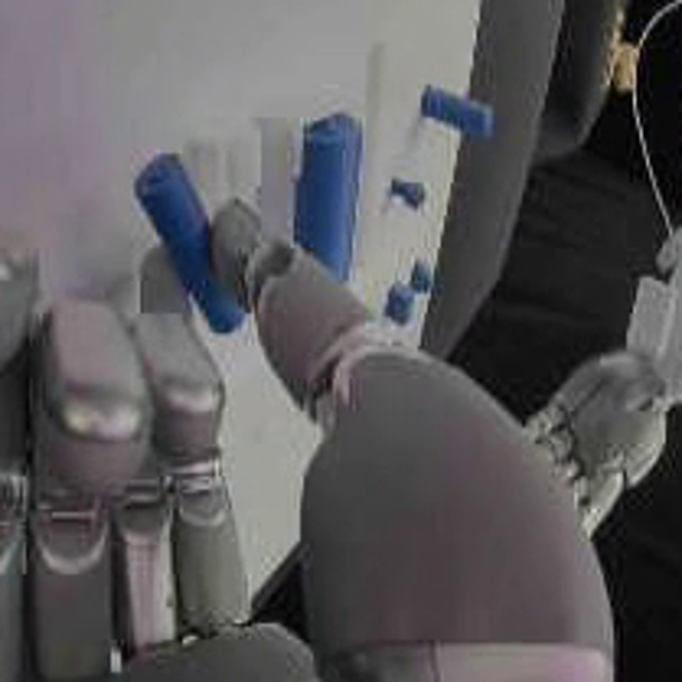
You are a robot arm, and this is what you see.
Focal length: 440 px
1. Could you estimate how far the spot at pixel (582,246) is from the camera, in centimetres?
Around 173.0 centimetres
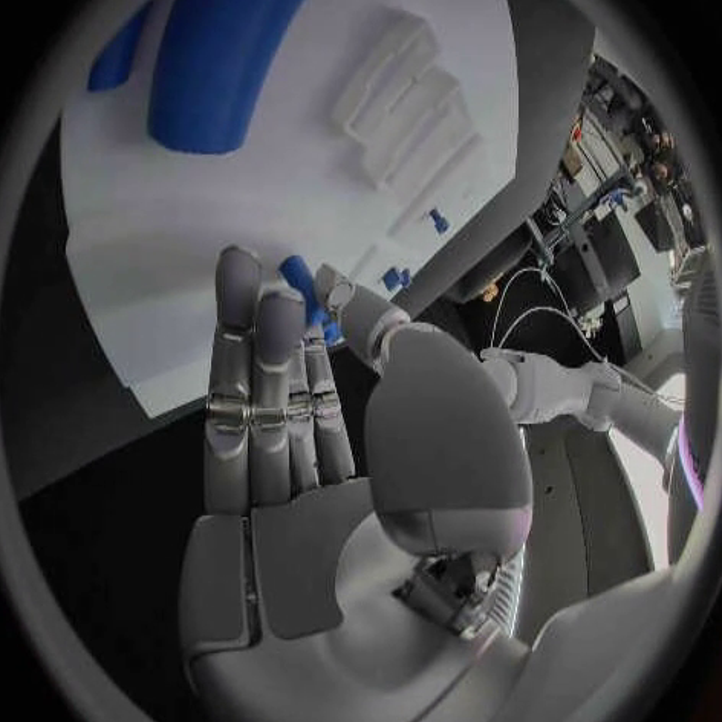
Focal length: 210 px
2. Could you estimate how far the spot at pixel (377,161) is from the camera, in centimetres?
Around 10.7 centimetres
